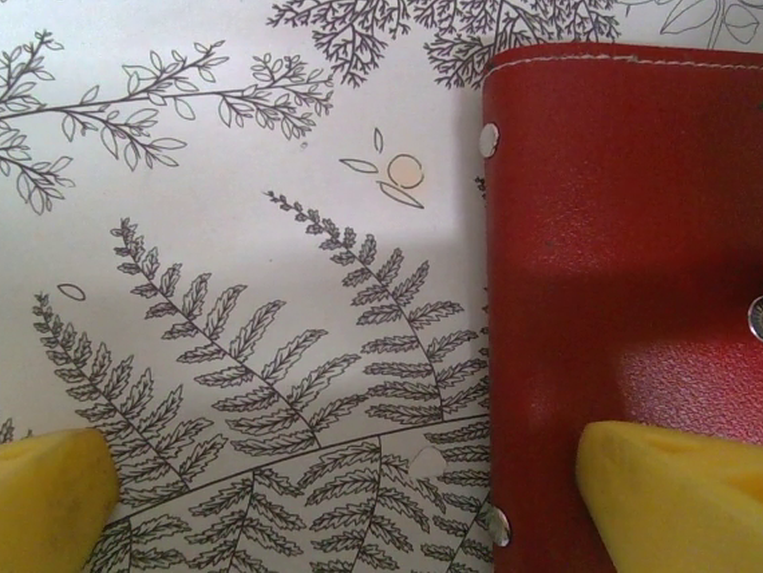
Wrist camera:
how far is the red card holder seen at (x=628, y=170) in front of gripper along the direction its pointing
0.024 m
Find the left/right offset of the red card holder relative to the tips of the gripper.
Right by 0.050 m
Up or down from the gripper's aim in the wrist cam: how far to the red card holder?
Up by 0.044 m
